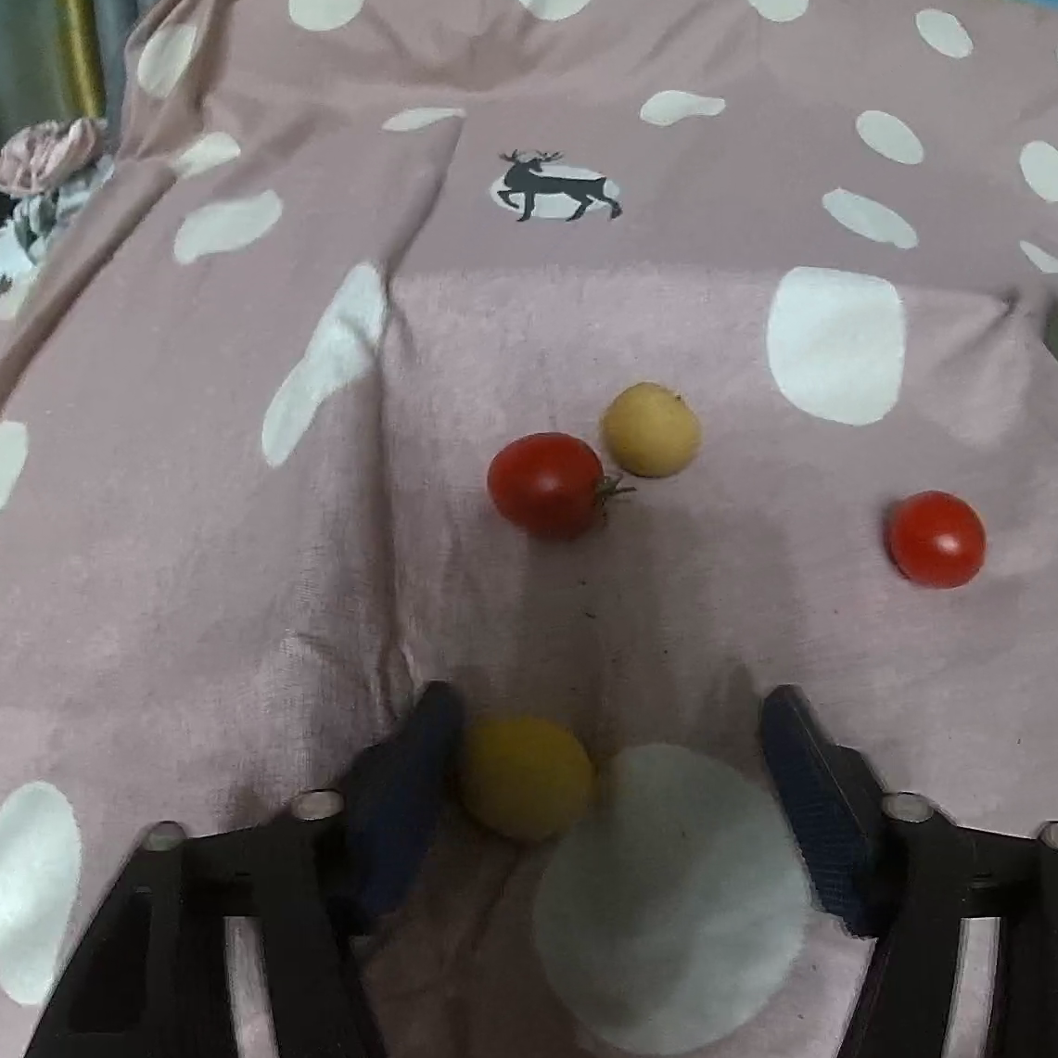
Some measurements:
Q1. If the image were flipped vertically, which would be further left, the pale yellow fruit at (649, 428) or the red tomato at (937, 537)?
A1. The pale yellow fruit

Q2. Which way should a virtual pan shift the view, right or left, so that the red tomato at (937, 537) drifts toward the centre?
A2. Right

